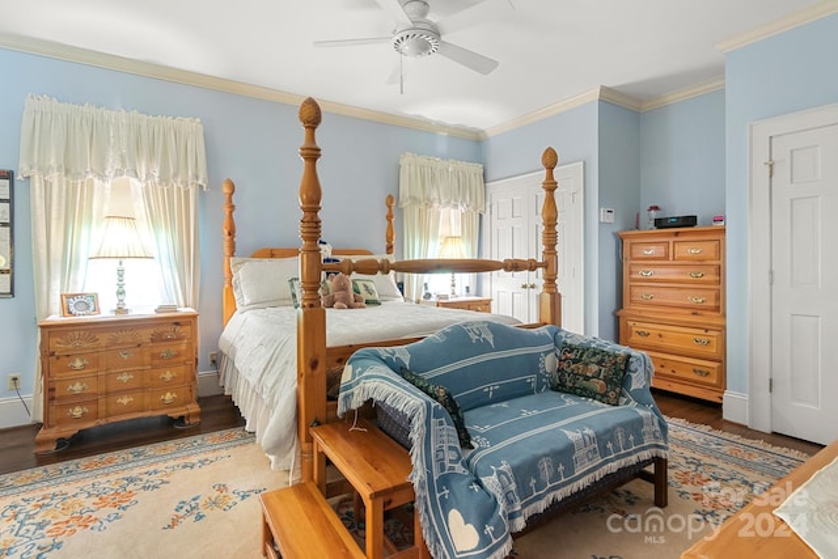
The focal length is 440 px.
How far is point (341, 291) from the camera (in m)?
3.383
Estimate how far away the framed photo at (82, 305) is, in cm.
304.9
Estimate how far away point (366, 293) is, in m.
3.591
